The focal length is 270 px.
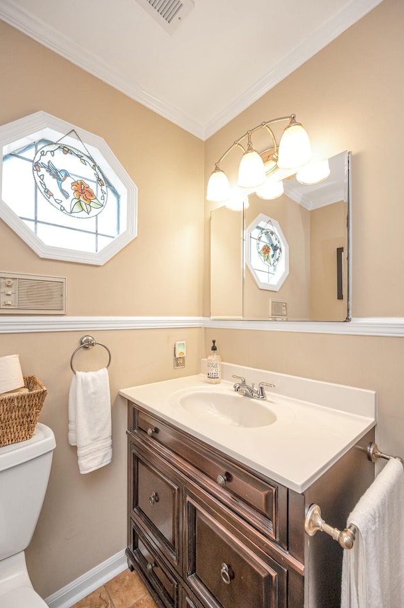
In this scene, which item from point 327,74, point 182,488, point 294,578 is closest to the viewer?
point 294,578

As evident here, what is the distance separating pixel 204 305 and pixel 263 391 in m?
0.70

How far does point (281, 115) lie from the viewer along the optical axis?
138 centimetres

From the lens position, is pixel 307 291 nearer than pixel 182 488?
No

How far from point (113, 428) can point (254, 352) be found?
82cm

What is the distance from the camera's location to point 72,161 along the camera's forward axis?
1324mm

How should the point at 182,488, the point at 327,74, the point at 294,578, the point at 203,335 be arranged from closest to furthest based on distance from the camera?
the point at 294,578 < the point at 182,488 < the point at 327,74 < the point at 203,335

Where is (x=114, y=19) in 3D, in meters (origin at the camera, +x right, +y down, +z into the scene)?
(-0.37, -1.19, 1.18)

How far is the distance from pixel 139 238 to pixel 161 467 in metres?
1.11

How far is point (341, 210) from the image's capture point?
3.69ft

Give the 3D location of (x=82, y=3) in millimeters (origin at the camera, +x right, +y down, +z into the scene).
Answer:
(-477, -1193, 1117)

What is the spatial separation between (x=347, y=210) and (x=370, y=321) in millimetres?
451

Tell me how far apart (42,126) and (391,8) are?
56.4 inches

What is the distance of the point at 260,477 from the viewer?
756 millimetres

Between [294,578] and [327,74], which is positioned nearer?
[294,578]

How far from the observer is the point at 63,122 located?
4.15 feet

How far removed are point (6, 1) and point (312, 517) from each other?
6.68ft

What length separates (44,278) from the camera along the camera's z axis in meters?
1.18

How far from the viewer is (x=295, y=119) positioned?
1.23 meters

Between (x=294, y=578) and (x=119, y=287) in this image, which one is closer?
(x=294, y=578)

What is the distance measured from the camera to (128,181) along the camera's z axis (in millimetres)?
1465

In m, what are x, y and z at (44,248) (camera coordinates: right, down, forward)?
(-0.67, -0.24, 1.18)

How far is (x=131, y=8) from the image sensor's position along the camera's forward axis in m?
1.13
